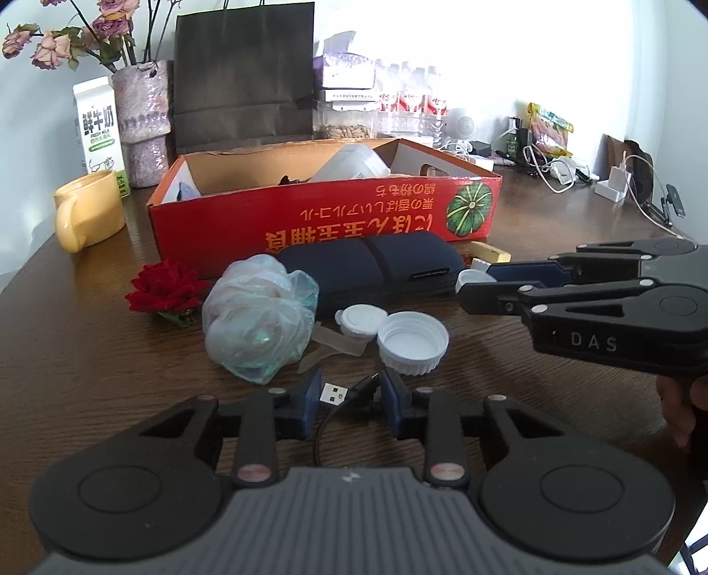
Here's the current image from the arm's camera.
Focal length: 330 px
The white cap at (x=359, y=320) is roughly 29 mm across.
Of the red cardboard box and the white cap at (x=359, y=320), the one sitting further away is the red cardboard box.
